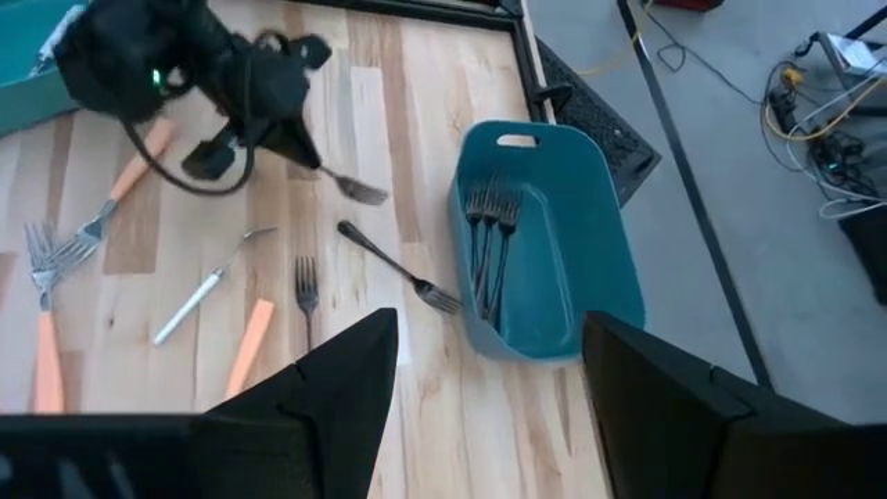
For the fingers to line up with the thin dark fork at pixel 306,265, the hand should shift 0.175 m to the left.
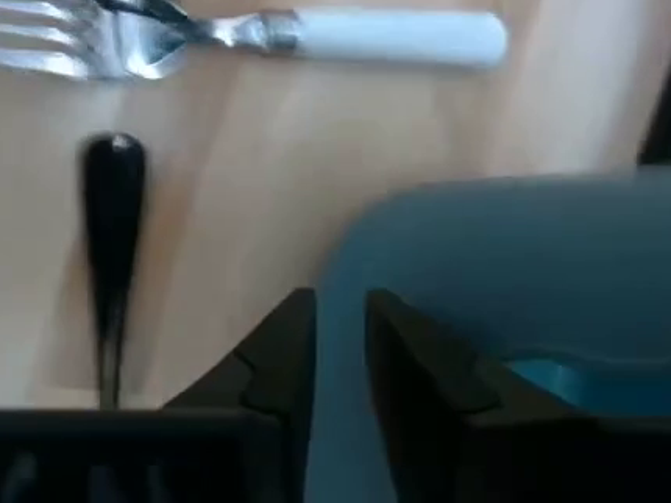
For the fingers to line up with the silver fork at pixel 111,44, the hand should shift 0.056 m to the left.
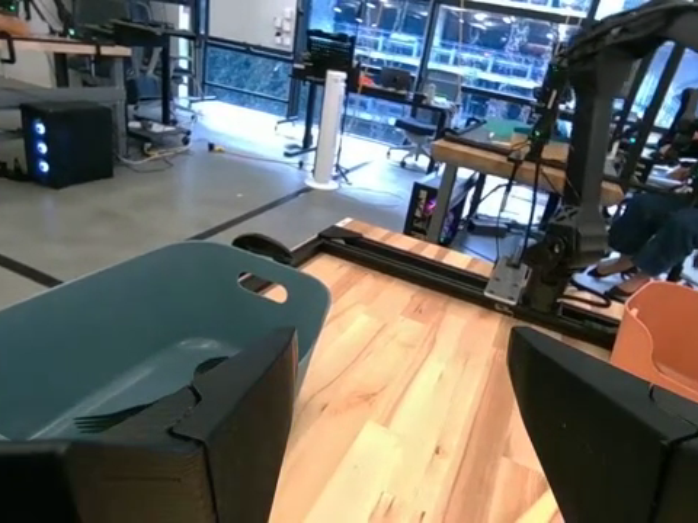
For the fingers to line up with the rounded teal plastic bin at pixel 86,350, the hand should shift 0.248 m to the left.
